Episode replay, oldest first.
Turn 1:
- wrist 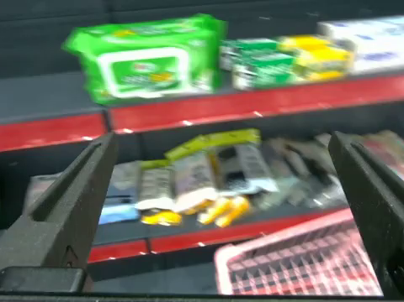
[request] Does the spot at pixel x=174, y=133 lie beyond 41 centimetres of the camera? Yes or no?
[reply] yes
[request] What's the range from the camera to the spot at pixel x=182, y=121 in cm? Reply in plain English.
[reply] Estimated at 43.4 centimetres.
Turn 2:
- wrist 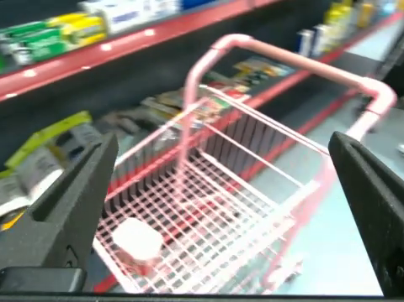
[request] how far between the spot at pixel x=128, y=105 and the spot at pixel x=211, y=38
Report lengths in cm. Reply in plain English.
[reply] Close to 49.9 centimetres.
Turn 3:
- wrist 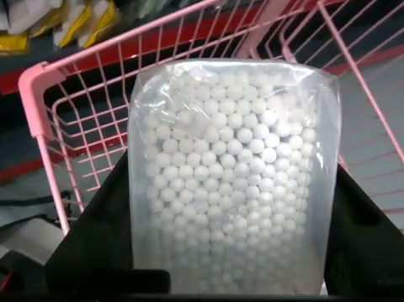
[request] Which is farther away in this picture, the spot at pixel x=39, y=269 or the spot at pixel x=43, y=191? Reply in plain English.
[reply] The spot at pixel x=43, y=191 is the more distant one.
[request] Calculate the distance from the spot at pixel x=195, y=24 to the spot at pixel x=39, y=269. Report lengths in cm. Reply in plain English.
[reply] ~74.1 centimetres
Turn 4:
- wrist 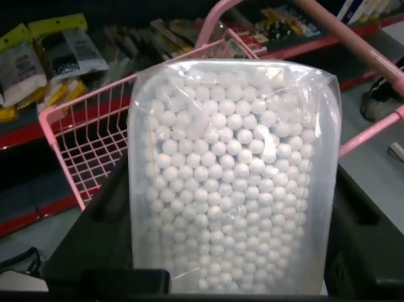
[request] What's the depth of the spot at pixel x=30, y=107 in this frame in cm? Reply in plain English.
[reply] The depth is 75.0 centimetres.
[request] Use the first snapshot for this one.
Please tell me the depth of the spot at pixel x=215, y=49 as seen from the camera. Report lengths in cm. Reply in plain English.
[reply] I'd estimate 37.7 centimetres.
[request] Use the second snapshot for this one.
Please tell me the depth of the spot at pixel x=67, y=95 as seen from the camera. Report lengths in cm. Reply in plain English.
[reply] About 93.0 centimetres.
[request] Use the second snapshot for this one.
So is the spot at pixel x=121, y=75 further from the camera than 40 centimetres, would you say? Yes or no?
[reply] yes
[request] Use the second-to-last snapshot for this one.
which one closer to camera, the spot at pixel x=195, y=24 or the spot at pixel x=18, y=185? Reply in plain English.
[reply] The spot at pixel x=195, y=24.
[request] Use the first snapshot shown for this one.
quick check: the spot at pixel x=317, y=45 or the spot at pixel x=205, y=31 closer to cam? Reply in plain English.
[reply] The spot at pixel x=205, y=31, by the look of it.
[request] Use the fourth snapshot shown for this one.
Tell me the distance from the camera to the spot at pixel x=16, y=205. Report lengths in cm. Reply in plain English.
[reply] Its depth is about 101.2 centimetres.
